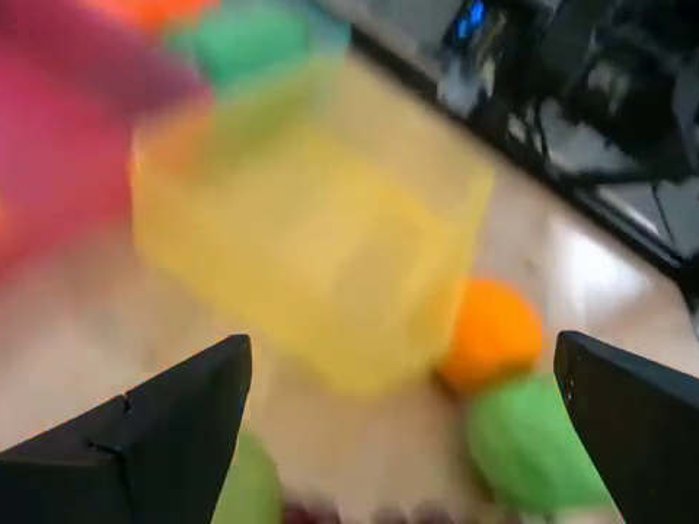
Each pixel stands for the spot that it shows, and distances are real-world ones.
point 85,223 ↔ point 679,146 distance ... 341 mm
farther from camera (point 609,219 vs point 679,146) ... point 609,219
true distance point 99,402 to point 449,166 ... 331 mm
